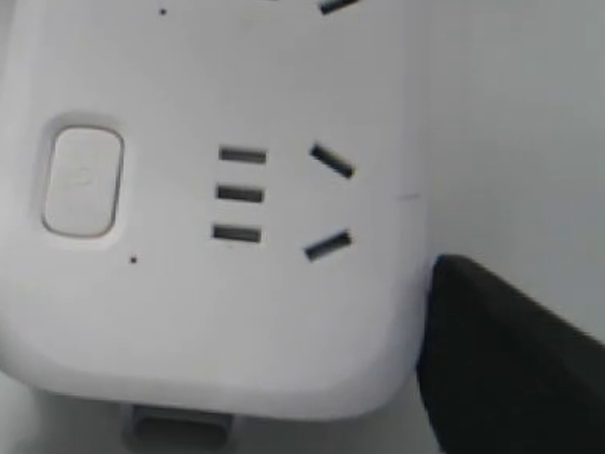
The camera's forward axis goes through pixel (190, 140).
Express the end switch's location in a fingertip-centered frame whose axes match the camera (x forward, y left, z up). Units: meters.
(-0.011, 0.017, 0.026)

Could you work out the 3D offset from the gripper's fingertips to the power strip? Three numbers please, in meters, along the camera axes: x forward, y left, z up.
(-0.009, -0.001, 0.036)

